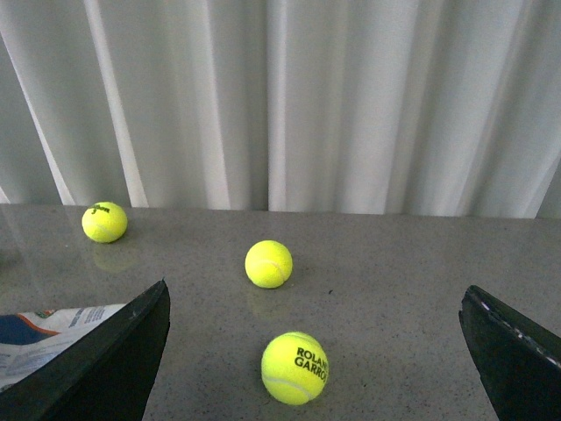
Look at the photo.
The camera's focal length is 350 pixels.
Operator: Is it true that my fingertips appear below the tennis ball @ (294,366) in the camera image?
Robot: no
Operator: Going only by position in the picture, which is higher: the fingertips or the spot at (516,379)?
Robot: the fingertips
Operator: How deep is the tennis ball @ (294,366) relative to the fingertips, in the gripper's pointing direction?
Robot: 135mm
